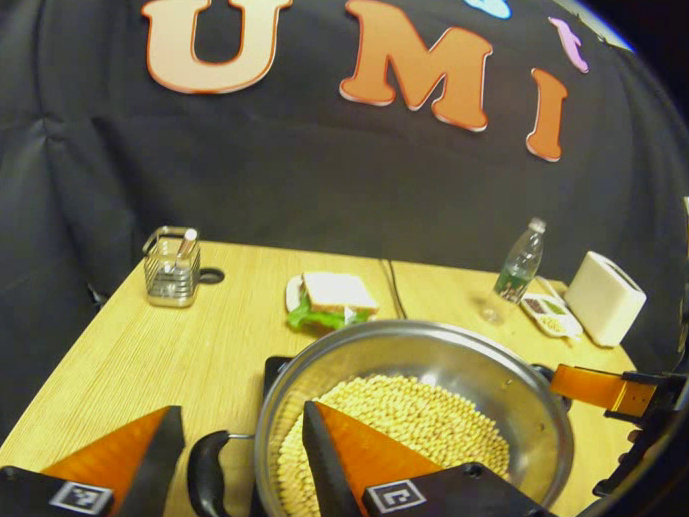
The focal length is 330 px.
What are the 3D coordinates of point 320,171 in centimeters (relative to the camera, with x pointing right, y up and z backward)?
(-4.3, 20.9, -66.1)

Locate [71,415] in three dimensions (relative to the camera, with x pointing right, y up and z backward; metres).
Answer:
(-0.255, -0.185, -0.194)

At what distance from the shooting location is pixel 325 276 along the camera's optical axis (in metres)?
0.511

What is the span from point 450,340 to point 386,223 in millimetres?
458

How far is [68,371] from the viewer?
24.0 cm

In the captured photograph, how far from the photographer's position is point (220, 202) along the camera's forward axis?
0.664 meters

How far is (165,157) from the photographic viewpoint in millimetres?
595

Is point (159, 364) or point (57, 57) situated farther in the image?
point (57, 57)

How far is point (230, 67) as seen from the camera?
526 millimetres

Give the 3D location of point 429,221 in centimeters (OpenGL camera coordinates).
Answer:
(20.7, 9.8, -74.5)

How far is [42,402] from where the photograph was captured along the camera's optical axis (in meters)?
0.186

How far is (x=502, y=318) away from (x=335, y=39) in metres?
0.695

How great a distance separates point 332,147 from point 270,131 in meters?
0.134

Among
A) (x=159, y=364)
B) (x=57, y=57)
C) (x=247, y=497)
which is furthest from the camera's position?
(x=57, y=57)

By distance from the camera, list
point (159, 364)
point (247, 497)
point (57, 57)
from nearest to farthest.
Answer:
point (247, 497) < point (159, 364) < point (57, 57)

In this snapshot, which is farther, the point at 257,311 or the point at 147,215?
the point at 147,215

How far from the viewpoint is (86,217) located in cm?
60.4

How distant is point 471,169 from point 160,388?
2.512ft

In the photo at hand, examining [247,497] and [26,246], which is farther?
[26,246]

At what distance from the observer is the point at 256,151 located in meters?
0.622

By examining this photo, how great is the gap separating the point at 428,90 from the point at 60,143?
0.866m

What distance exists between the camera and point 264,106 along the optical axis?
0.579 meters

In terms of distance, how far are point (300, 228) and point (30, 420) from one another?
0.648 m
